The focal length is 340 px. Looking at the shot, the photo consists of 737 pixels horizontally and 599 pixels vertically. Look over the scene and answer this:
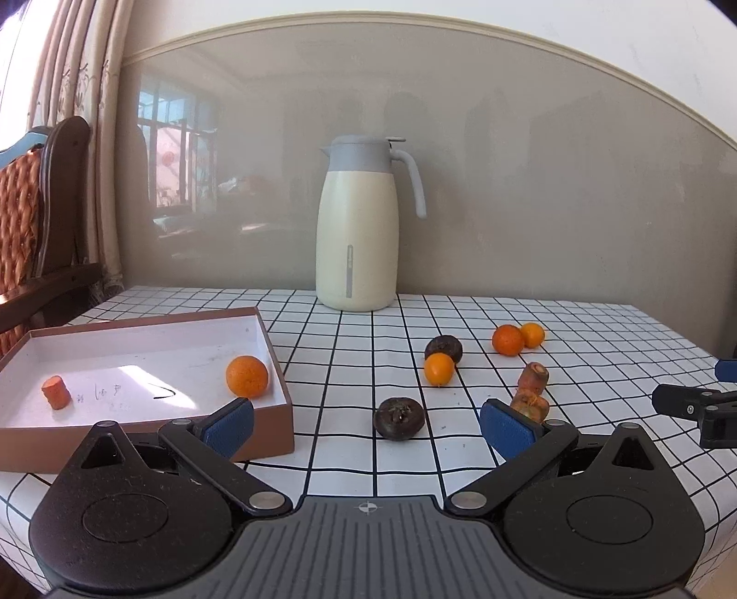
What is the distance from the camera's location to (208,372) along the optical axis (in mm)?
341

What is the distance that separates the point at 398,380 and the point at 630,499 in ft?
1.016

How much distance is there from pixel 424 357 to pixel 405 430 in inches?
6.26

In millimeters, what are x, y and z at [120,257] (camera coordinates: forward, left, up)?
(647, 581, 145)

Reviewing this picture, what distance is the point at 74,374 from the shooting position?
0.952ft

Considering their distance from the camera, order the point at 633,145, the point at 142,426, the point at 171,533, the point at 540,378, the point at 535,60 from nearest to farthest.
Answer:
1. the point at 171,533
2. the point at 142,426
3. the point at 540,378
4. the point at 535,60
5. the point at 633,145

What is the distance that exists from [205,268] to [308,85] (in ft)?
1.388

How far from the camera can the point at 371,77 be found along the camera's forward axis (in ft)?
1.734

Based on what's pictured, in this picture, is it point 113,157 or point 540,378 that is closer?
point 540,378

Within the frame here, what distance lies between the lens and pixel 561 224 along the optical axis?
612 mm

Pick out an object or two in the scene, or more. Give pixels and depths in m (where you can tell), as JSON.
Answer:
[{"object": "wooden chair", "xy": [41, 221]}, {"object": "cream thermos jug", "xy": [358, 230], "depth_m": 0.496}]

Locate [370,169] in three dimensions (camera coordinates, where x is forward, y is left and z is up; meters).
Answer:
(0.477, -0.003, 0.221)

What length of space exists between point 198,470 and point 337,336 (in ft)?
1.265

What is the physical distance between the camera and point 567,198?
59.4cm

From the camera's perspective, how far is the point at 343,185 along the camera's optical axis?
1.583ft

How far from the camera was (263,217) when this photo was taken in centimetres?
62.3

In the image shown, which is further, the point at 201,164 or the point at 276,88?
the point at 201,164

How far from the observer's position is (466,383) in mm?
354
